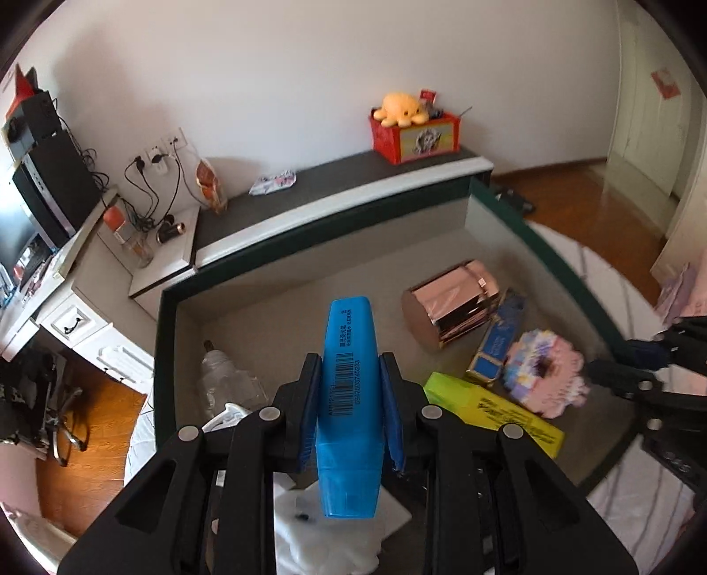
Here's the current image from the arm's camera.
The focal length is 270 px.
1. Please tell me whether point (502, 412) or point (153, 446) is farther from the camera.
Point (153, 446)
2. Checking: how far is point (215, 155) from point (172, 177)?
200 mm
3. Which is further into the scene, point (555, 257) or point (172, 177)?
Point (172, 177)
